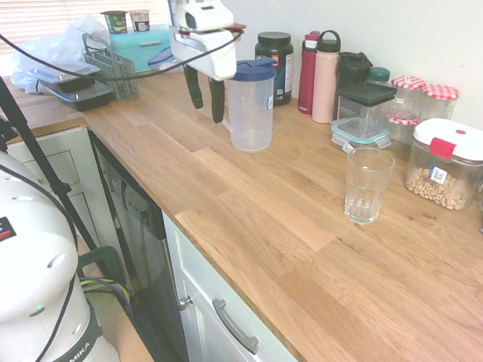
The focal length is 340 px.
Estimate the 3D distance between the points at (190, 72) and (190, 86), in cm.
3.0
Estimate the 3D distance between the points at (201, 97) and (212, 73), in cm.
15.5
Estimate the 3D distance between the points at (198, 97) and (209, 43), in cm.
19.2
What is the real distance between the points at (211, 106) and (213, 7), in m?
0.172
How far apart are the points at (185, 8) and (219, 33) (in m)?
0.066
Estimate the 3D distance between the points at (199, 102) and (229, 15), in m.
0.221
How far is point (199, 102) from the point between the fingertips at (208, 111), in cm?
4.0
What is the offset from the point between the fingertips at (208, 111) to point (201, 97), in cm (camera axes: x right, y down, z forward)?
-1.9, -3.2, 2.3
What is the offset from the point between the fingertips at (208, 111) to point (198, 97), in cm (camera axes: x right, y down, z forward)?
-2.4, -3.1, 2.0
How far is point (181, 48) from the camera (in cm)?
65.2
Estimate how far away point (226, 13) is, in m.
0.550
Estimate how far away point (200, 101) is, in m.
0.717
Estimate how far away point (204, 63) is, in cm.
58.4
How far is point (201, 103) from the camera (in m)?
0.721
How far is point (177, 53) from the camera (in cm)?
67.6
